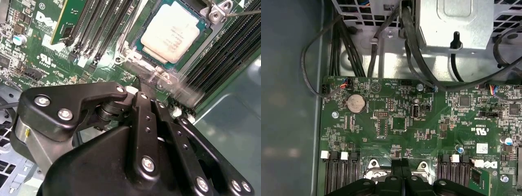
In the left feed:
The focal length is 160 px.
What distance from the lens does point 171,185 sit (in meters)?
0.069

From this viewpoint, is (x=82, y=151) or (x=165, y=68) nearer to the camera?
(x=82, y=151)

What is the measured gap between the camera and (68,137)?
0.072m

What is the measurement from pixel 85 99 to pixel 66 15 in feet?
0.249

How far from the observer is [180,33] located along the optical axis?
145 mm

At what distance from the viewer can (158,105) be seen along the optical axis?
12.6 centimetres

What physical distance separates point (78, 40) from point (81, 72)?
0.036 m

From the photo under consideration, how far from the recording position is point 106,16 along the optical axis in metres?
0.144

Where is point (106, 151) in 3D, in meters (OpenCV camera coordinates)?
(-0.010, 0.023, 0.068)

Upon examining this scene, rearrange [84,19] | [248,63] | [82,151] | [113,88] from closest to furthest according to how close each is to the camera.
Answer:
[82,151], [113,88], [84,19], [248,63]

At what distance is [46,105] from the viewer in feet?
0.226

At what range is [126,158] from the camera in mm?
69

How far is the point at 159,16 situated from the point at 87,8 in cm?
6.2

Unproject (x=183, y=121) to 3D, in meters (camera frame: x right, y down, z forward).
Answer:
(0.039, 0.018, 0.118)

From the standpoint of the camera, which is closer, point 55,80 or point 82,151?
point 82,151

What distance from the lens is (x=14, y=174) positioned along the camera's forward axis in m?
0.180

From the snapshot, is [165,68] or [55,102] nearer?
[55,102]

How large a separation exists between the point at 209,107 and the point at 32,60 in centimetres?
20.4

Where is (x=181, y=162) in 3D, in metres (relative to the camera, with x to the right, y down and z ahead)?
(0.024, 0.030, 0.073)

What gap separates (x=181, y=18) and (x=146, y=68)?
5.5 centimetres

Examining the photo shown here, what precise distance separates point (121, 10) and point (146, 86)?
0.072m

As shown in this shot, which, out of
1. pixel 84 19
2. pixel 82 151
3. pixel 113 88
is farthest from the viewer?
pixel 84 19

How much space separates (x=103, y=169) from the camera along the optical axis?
0.060 m
